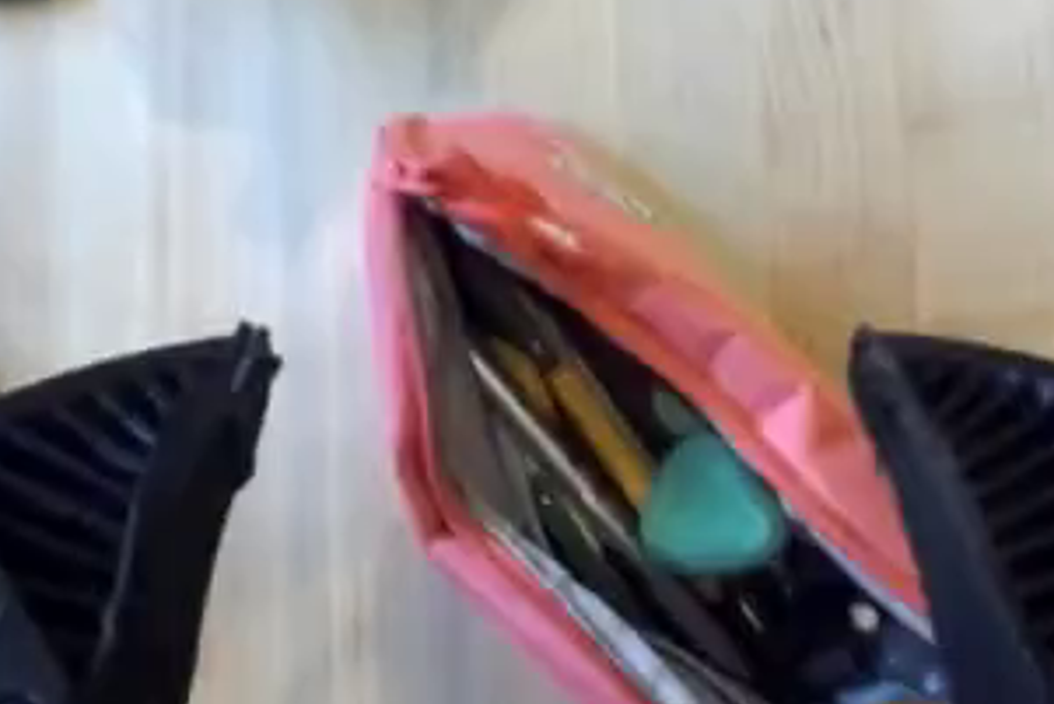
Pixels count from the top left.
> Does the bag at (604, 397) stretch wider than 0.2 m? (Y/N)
N
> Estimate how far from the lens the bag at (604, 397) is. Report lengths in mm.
379 mm
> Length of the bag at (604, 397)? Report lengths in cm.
19.4 cm
